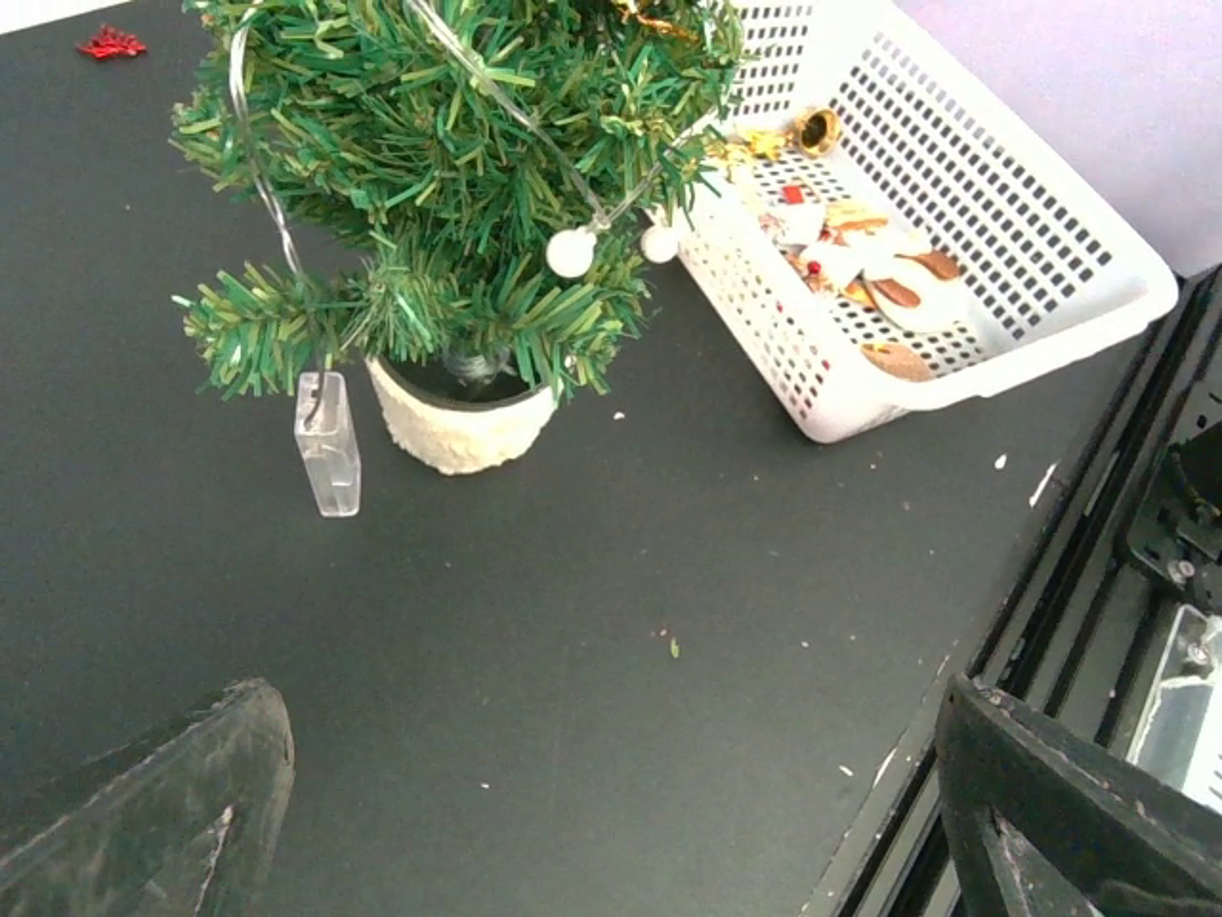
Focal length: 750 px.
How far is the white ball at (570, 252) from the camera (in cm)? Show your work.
Physical size ≈ 1.5 cm
Endpoints: (570, 230), (570, 277)
Size in the image = 277 − 230 = 47 px
Depth = focal length × physical size / size in the image = 750 × 1.5 / 47 = 23.9 cm
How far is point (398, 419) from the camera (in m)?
0.364
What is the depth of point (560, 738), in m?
0.336
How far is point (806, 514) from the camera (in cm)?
42.7
